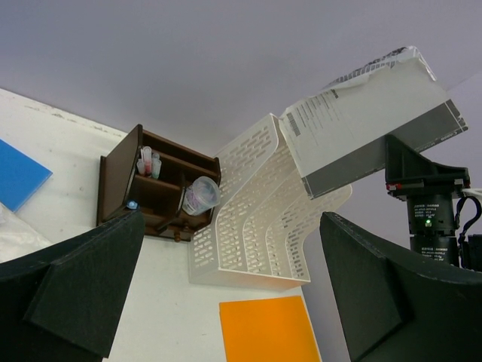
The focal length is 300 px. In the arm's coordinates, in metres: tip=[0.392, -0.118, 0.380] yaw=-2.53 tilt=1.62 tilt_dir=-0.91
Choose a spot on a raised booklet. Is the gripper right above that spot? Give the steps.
Raised booklet: pixel (369, 121)
Where the gripper would land: (3, 356)
Error right in the image ≈ 0.257 m
Error up in the image ≈ 0.309 m
Image right, in the arm's axes = (cos(yaw), sin(yaw)) = (cos(-2.53), sin(-2.53)) = (-0.819, -0.574)
Image up, in the arm's axes = (-sin(yaw), cos(yaw)) = (0.574, -0.819)
Move = error right × image right + error up × image up = 0.257 × (-0.819, -0.574) + 0.309 × (0.574, -0.819) = (-0.033, -0.401) m
New position = tip + move = (0.392, -0.118) + (-0.033, -0.401) = (0.359, -0.519) m
Length of the move = √((-0.033)² + (-0.401)²) = 0.402 m
Lined up (within 0.02 m)? 0.402 ≥ 0.02, so no
